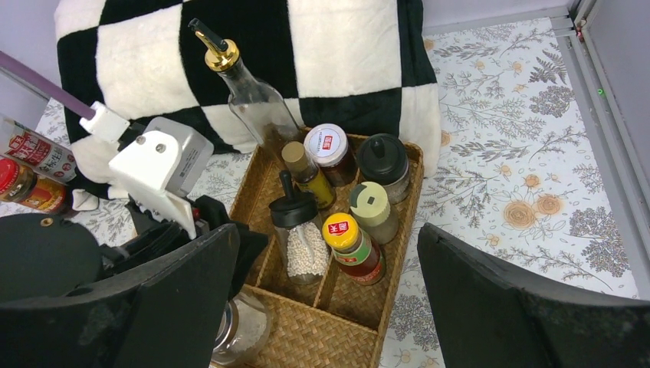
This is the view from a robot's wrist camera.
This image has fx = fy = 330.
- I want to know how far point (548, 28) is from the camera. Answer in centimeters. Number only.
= 56.1
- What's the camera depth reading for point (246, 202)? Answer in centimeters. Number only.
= 52.1
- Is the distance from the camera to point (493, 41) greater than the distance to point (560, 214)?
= Yes
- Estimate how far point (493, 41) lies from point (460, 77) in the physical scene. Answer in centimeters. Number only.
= 9.4
